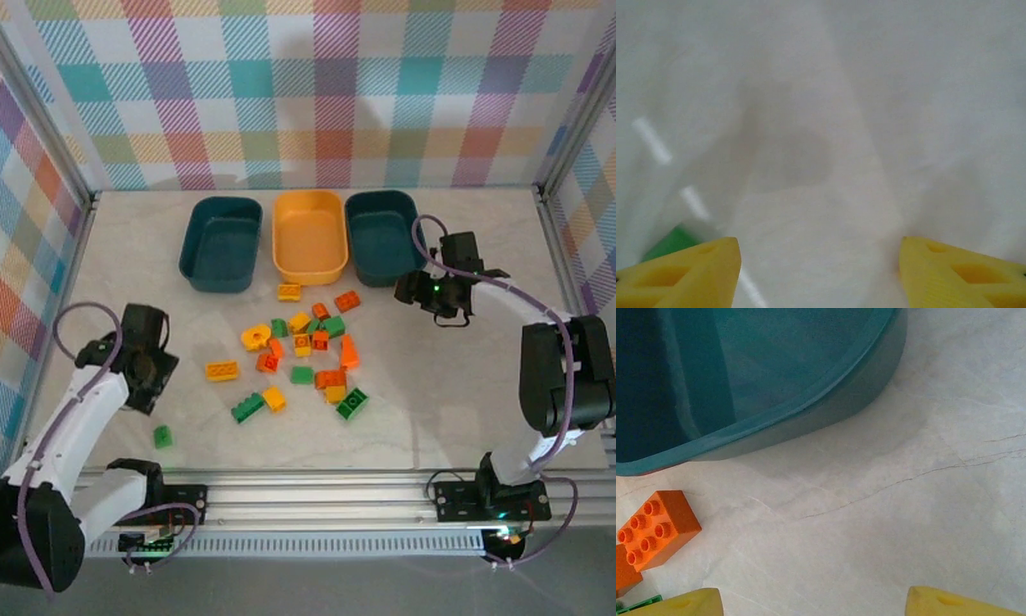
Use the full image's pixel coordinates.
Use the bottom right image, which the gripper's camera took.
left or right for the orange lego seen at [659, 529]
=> left
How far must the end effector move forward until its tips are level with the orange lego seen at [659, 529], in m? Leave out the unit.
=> 0.081
